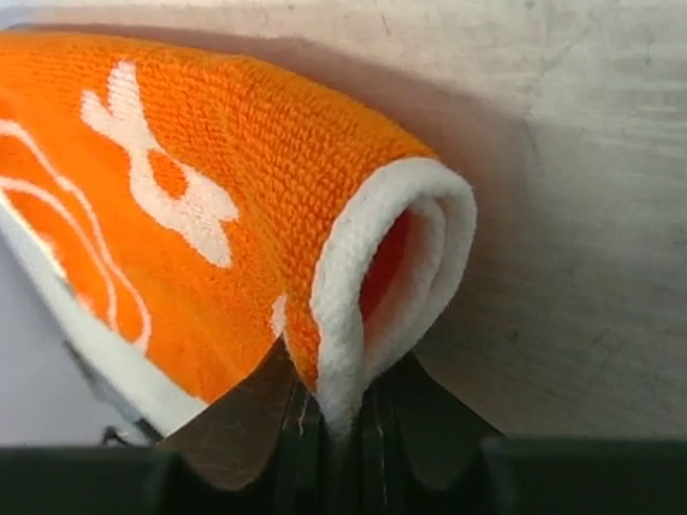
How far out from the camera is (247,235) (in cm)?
13.2

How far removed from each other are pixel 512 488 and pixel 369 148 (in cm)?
6.6

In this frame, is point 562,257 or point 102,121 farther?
point 102,121

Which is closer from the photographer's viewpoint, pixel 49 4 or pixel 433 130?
pixel 433 130

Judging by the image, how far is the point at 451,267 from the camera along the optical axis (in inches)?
3.98

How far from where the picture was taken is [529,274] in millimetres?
102

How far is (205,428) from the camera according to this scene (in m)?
0.08

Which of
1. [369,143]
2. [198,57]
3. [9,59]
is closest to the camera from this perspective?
[369,143]

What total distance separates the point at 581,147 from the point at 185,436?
0.06 m

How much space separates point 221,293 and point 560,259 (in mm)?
89

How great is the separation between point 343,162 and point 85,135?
0.10 metres

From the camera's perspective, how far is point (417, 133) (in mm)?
104

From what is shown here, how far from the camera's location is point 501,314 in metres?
0.11

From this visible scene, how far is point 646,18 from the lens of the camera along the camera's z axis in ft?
0.22

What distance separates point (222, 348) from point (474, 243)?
93mm

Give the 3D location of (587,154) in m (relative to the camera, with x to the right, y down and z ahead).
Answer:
(0.030, -0.013, 0.081)

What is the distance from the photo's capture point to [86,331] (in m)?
0.57

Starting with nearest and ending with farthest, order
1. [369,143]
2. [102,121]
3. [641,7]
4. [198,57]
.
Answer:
[641,7] < [369,143] < [198,57] < [102,121]

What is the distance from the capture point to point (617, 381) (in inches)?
3.94

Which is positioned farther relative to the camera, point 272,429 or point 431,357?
point 431,357

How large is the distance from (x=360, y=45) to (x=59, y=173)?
139mm

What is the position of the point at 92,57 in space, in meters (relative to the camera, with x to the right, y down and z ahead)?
(-0.056, -0.044, 0.149)

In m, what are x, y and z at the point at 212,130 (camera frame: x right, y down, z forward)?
(-0.023, -0.022, 0.119)
